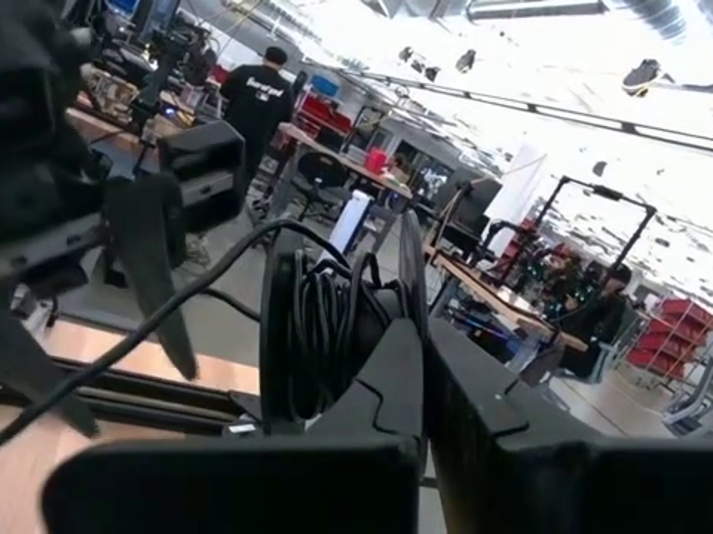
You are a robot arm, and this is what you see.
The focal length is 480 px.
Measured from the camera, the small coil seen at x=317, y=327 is 13 cm away.
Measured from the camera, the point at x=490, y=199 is 378 cm away.
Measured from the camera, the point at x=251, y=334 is 282 cm away.
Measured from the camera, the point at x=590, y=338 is 325 cm away.
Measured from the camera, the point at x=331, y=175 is 394 cm away.
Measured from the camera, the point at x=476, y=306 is 353 cm away.
